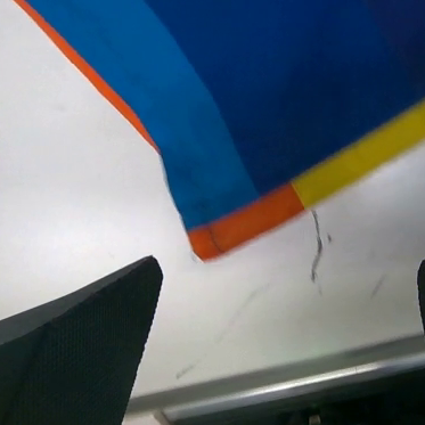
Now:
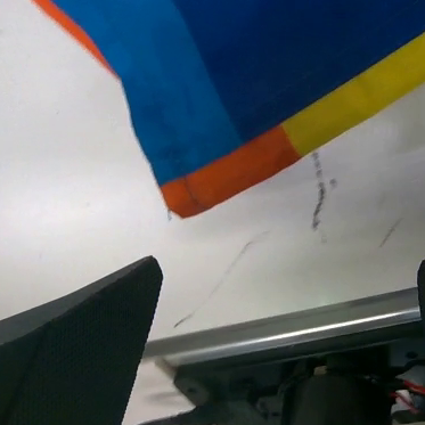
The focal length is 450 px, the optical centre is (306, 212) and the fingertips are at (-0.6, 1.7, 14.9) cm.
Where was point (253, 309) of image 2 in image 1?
[253, 359]
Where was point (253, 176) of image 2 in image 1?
[265, 224]
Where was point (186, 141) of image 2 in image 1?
[211, 195]
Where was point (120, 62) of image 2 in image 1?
[158, 131]
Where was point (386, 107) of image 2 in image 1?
[375, 172]
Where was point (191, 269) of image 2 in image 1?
[198, 319]
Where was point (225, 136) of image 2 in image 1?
[244, 190]
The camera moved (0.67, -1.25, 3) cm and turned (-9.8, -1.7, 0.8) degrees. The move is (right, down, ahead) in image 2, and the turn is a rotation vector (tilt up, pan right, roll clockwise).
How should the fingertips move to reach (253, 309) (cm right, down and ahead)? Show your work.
Match in image 1: (253, 359)
Lens distortion: small
With the camera's turn undone = (253, 359) rotated by (9.8, 1.7, -0.8) degrees = (270, 278)
Disparity in y = 278 - 309 = -31 px
Pixels from centre = 278 - 212 = 66 px
Depth = (focal length * move down - pixels from centre * move ahead) / disparity = (450 * (-1.25) - 66 * 3) / (-31) = (-562.5 - 198) / (-31) = -760.5 / (-31) = 24.5 cm
Right of the camera = (x - centre x) * depth / focal length = (253 - 306) * 24.5 / 450 = -2.9 cm
Down from the camera = (y - centre y) * depth / focal length = (309 - 212) * 24.5 / 450 = 5.3 cm
From the fingertips = (right, down, depth) - fingertips = (-2.9, 5.3, 24.5) - (-0.6, 1.7, 14.9) = (-2.3, 3.6, 9.6) cm
If I closed now, would that point be between the fingertips? no
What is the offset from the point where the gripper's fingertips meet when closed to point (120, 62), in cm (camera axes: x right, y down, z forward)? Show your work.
Match in image 1: (158, 131)
Lens distortion: small
With the camera's turn undone = (158, 131) rotated by (9.8, 1.7, -0.8) degrees = (164, 51)
Disparity in x = 164 - 120 = 44 px
Pixels from centre = 164 - 306 = -142 px
Depth = (focal length * move right - pixels from centre * move ahead) / disparity = (450 * 0.67 - (-142) * 3) / 44 = (301.5 - (-426)) / 44 = 727.5 / 44 = 16.5 cm
Right of the camera = (x - centre x) * depth / focal length = (120 - 306) * 16.5 / 450 = -6.8 cm
Down from the camera = (y - centre y) * depth / focal length = (62 - 212) * 16.5 / 450 = -5.5 cm
From the fingertips = (right, down, depth) - fingertips = (-6.8, -5.5, 16.5) - (-0.6, 1.7, 14.9) = (-6.2, -7.2, 1.6) cm
If I closed now, would that point be between the fingertips? no
